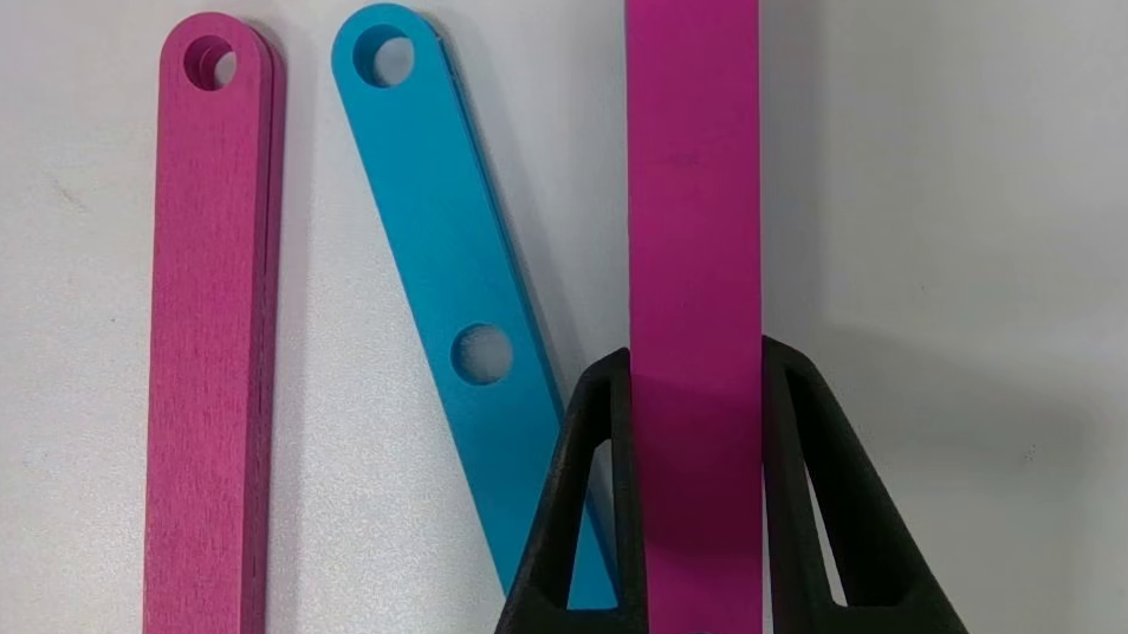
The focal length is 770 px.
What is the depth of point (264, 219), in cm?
12.9
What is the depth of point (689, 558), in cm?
12.0
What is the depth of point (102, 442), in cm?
13.7
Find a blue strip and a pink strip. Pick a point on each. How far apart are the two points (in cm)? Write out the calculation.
Blue strip: at (451, 288), depth ~ 12.5 cm
Pink strip: at (694, 265), depth ~ 11.3 cm
Gap in the image plane ~ 3.9 cm
Depth gap = 12.5 - 11.3 = 1.2 cm
Distance = sqrt(gap in the image plane**2 + depth gap**2) = sqrt(3.9**2 + 1.2**2) = 4.1 cm
